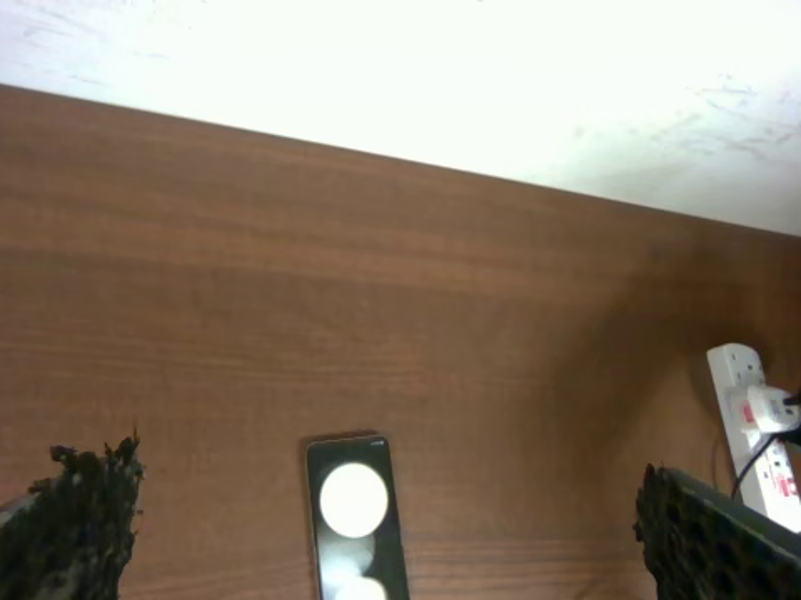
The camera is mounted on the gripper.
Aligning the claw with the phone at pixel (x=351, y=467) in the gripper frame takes 3.8 cm left and 24.6 cm down.
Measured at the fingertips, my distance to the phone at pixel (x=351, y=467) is 36.6 cm.
